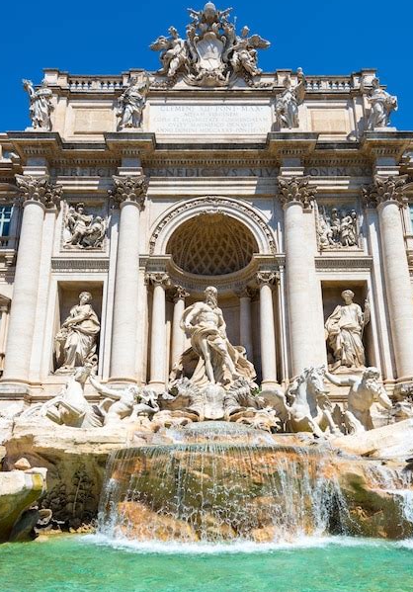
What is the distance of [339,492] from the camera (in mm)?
10092

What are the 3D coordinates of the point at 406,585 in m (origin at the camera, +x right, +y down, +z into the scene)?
(2.36, 3.42, 6.24)

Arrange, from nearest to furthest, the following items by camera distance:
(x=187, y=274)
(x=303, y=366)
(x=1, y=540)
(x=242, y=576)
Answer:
(x=242, y=576), (x=1, y=540), (x=303, y=366), (x=187, y=274)

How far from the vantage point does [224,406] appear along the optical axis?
1630cm

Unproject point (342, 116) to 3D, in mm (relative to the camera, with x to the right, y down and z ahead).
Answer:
(5899, -7807, 23021)

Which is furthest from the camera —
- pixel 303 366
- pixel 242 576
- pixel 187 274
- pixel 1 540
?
pixel 187 274

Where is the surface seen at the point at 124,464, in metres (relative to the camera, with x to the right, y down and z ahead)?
(-1.61, 3.31, 10.46)

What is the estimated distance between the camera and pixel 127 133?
20714 millimetres

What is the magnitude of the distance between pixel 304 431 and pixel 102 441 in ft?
19.7

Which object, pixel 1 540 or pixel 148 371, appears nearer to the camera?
pixel 1 540

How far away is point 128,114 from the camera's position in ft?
70.6

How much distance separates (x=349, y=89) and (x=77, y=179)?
1243cm

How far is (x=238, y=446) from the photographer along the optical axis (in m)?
10.5

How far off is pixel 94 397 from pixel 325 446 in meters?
8.90

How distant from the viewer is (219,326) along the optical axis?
18.4 metres

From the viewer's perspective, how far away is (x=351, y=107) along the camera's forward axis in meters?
23.1

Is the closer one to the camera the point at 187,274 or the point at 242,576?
the point at 242,576

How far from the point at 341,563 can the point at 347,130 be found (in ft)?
63.0

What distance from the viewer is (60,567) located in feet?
23.5

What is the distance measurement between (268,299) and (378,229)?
5.24 meters

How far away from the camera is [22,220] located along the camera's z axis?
20841 mm

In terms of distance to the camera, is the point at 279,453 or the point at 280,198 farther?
the point at 280,198

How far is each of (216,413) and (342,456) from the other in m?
5.42
